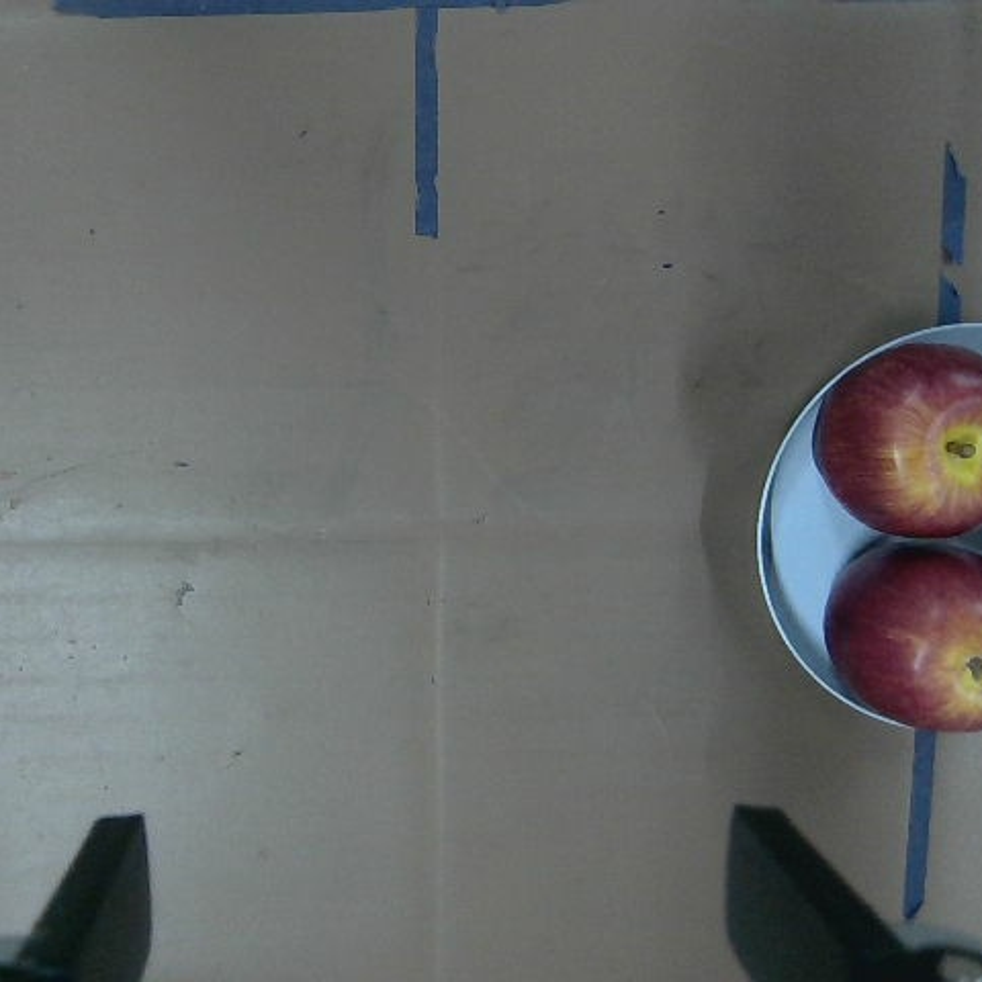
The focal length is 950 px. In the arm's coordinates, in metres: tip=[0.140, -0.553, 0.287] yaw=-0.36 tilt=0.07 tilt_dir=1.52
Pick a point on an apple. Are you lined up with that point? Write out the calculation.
Apple: pixel (915, 424)
Where the gripper would land: (402, 584)
Error right in the image: about 0.197 m
Error up in the image: about 0.068 m
Image right, in the arm's axes = (cos(yaw), sin(yaw)) = (cos(-0.36), sin(-0.36)) = (0.936, -0.352)
Image up, in the arm's axes = (-sin(yaw), cos(yaw)) = (0.352, 0.936)
Move = error right * image right + error up * image up = 0.197 * (0.936, -0.352) + 0.068 * (0.352, 0.936) = (0.208, -0.006) m
New position = tip + move = (0.140, -0.553) + (0.208, -0.006) = (0.348, -0.559) m
Length of the move = sqrt(0.208^2 + (-0.006)^2) = 0.208 m
Lined up (within 0.02 m)? 0.208 >= 0.02, so no
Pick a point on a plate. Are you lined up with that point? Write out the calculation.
Plate: pixel (811, 537)
Where the gripper would land: (402, 584)
Error right in the image: about 0.185 m
Error up in the image: about 0.018 m
Image right, in the arm's axes = (cos(yaw), sin(yaw)) = (cos(-0.36), sin(-0.36)) = (0.936, -0.352)
Image up, in the arm's axes = (-sin(yaw), cos(yaw)) = (0.352, 0.936)
Move = error right * image right + error up * image up = 0.185 * (0.936, -0.352) + 0.018 * (0.352, 0.936) = (0.179, -0.048) m
New position = tip + move = (0.140, -0.553) + (0.179, -0.048) = (0.319, -0.601) m
Length of the move = sqrt(0.179^2 + (-0.048)^2) = 0.185 m
Lined up (within 0.02 m)? 0.185 >= 0.02, so no
